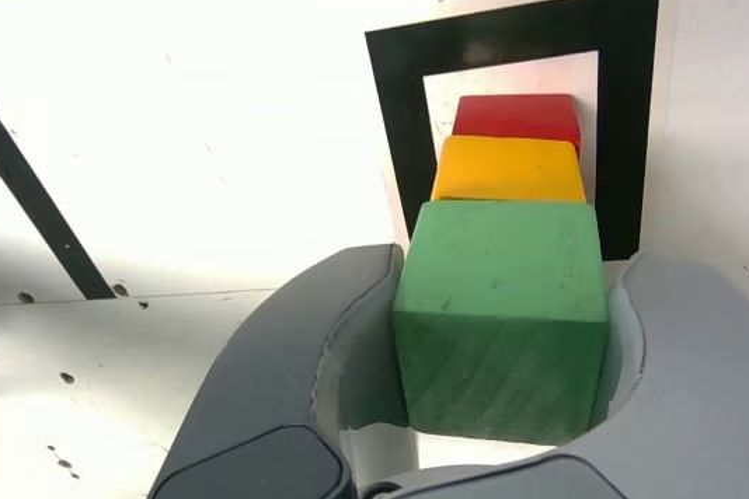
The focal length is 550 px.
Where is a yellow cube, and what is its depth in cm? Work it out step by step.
Position in the image: (480, 167)
Edges: (438, 168), (578, 169)
Size in the image = √((578 − 438)² + (169 − 168)²) = 140 px
Physical size ≈ 3.9 cm
Distance from the camera = focal length × physical size ÷ size in the image = 550 × 3.9 ÷ 140 = 15.3 cm
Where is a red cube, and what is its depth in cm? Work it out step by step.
Position in the image: (514, 117)
Edges: (458, 107), (576, 123)
Size in the image = √((576 − 458)² + (123 − 107)²) = 119 px
Physical size ≈ 4.2 cm
Distance from the camera = focal length × physical size ÷ size in the image = 550 × 4.2 ÷ 119 = 19.4 cm
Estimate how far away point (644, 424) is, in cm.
6.5
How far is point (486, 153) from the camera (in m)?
0.161
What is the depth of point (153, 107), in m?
0.224
